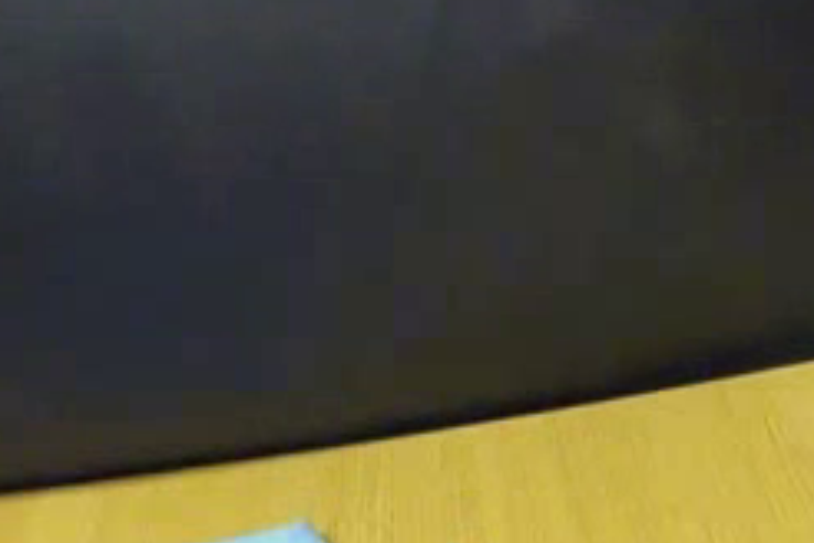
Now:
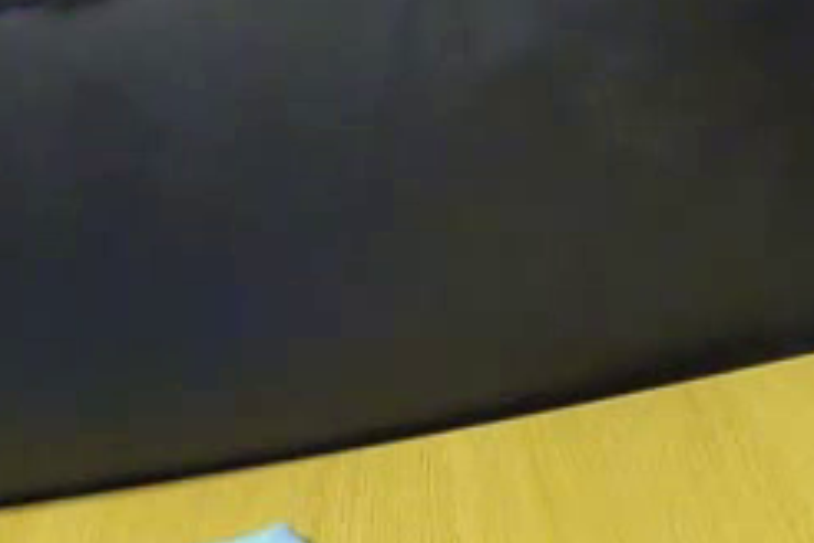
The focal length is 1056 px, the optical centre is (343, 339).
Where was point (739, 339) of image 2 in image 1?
[773, 336]
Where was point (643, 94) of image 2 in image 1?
[689, 80]
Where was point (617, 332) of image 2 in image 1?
[649, 326]
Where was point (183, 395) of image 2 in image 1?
[197, 382]
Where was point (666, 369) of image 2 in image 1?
[698, 365]
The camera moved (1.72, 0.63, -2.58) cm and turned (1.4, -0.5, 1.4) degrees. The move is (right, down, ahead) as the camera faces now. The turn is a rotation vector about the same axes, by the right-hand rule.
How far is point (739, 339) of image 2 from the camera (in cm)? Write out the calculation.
Match in image 1: (773, 336)
Lens distortion: too large to triangulate
Depth by eye ≈ 60.1 cm
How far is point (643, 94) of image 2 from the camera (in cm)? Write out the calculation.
Match in image 1: (689, 80)
Lens distortion: too large to triangulate
Depth by eye ≈ 52.4 cm
